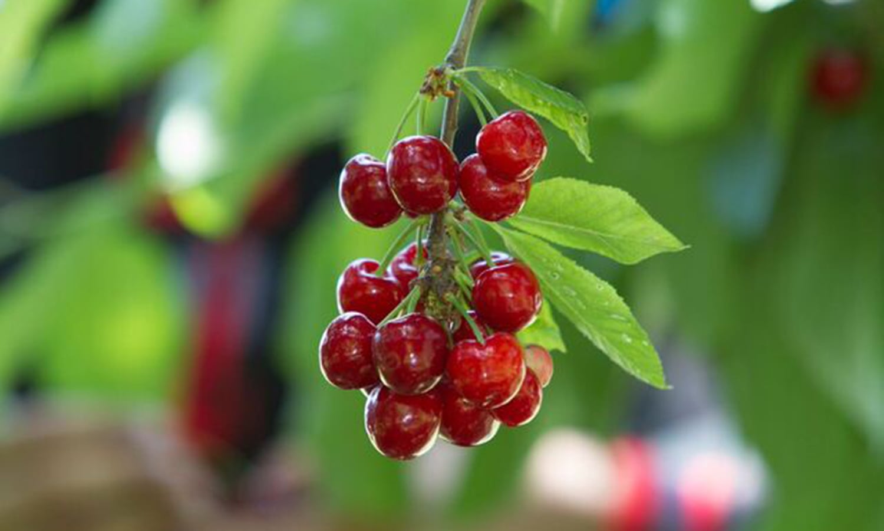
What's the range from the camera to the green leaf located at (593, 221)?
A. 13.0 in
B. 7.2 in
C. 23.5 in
C.
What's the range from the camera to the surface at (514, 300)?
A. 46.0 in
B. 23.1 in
B.
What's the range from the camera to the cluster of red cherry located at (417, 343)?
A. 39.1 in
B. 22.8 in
B.
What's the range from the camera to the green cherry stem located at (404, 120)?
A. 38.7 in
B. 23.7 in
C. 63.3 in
B.
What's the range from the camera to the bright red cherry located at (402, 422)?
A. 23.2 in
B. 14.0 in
A.
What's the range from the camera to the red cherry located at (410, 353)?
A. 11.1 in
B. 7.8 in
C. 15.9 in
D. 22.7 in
D.
